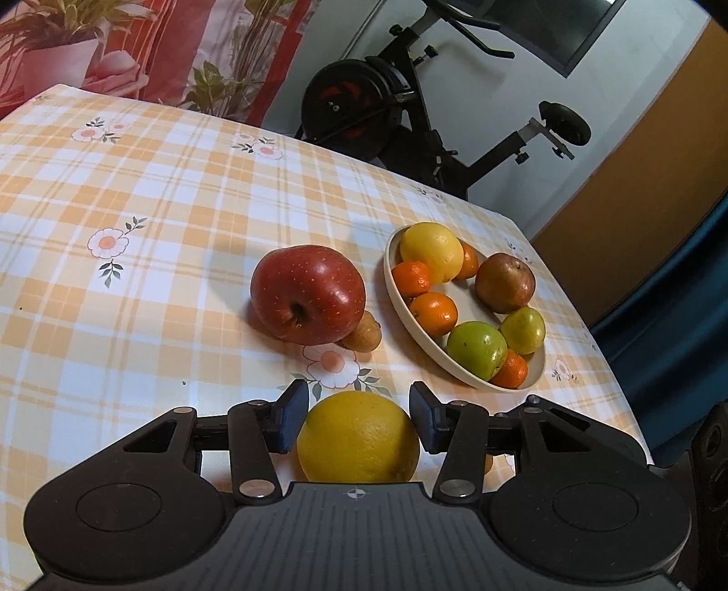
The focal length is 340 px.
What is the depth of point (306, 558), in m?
0.042
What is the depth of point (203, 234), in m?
0.231
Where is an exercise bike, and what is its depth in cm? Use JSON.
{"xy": [409, 105], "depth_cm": 111.0}
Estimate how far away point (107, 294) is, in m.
0.164
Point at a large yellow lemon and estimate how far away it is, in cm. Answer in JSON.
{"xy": [358, 437], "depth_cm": 11.5}
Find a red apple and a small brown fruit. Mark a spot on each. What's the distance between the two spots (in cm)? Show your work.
Red apple: pixel (307, 293), depth ~ 17.7 cm
Small brown fruit: pixel (365, 334), depth ~ 21.7 cm
Difference across the image ~ 4.0 cm
Depth difference = 21.7 - 17.7 = 4.0 cm
Total distance = sqrt(difference across the image**2 + depth difference**2) = sqrt(4.0**2 + 4.0**2) = 5.7 cm
